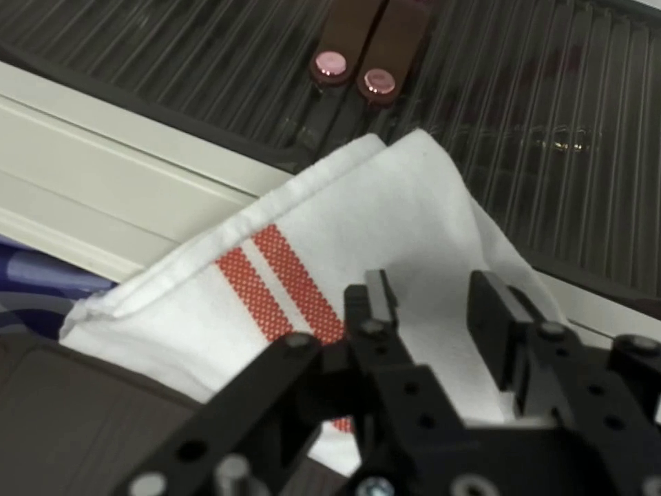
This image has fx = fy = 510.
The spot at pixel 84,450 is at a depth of 16.9 inches.
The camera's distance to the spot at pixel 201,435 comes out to 3.6 inches.
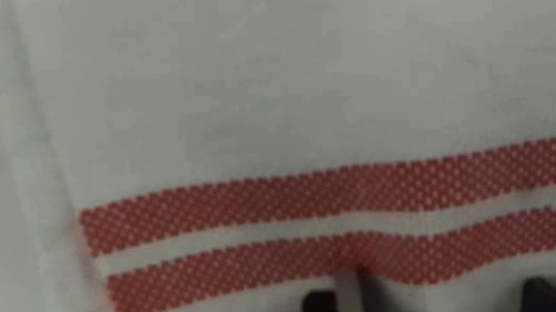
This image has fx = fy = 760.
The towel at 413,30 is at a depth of 6.4 inches.
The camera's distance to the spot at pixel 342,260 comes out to 6.8 inches.
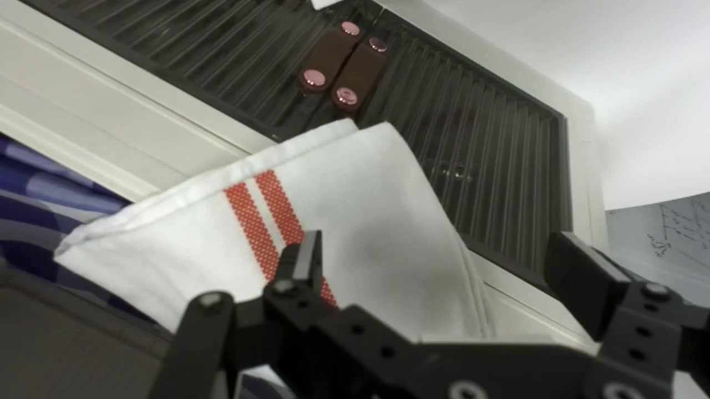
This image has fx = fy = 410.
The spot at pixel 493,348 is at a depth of 3.7 inches.
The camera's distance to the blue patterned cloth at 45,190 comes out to 8.3 inches.
